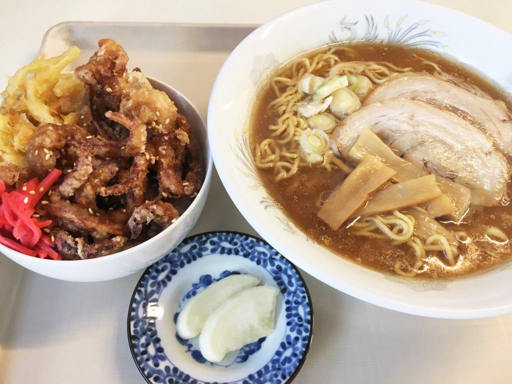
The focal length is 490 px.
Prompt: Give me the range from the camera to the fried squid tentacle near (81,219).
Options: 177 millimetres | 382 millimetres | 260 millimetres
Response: 260 millimetres

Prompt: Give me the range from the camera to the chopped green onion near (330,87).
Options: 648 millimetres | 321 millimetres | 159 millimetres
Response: 321 millimetres

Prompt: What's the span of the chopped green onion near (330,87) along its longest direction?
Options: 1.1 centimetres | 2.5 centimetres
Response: 2.5 centimetres

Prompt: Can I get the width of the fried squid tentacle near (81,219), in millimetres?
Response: 13 millimetres

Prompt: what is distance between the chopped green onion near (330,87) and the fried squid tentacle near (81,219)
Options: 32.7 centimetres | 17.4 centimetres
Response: 17.4 centimetres

